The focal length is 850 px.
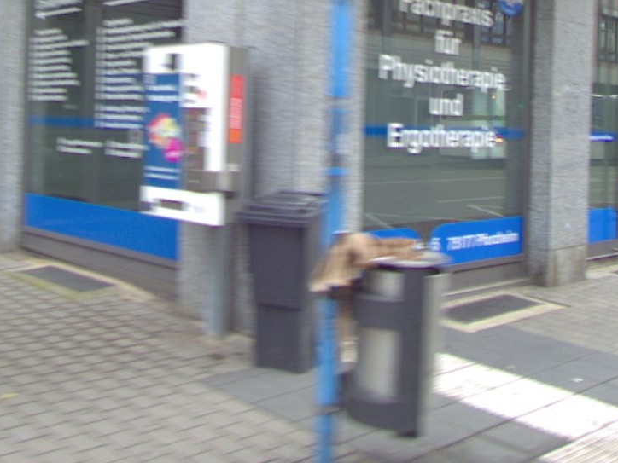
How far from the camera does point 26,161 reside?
25.7 feet

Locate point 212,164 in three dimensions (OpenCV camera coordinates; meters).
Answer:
(-0.56, -0.36, 4.79)

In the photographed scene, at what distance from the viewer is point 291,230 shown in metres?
4.60

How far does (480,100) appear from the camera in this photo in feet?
22.4

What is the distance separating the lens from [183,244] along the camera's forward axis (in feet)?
19.3

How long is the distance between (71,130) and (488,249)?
3678 millimetres

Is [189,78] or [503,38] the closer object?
[189,78]

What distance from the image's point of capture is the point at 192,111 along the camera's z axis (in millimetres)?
4922

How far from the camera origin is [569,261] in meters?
7.51

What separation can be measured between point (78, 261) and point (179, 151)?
261 centimetres

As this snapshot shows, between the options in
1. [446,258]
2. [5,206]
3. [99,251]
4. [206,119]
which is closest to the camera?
[206,119]

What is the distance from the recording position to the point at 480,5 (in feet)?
21.5

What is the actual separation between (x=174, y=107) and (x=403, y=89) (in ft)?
5.76

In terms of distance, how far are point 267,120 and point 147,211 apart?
0.93 metres

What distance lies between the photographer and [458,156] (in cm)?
634

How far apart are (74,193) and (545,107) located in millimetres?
4047

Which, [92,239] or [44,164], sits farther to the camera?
[44,164]

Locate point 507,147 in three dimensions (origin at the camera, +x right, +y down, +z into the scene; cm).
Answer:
(159, -67, 708)

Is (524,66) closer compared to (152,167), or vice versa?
(152,167)

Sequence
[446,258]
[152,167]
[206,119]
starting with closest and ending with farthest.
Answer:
[206,119], [152,167], [446,258]

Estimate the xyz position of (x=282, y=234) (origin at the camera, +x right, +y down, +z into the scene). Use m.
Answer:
(-0.15, 0.01, 4.61)

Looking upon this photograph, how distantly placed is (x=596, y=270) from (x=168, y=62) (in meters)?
4.71

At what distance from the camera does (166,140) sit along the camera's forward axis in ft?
16.8
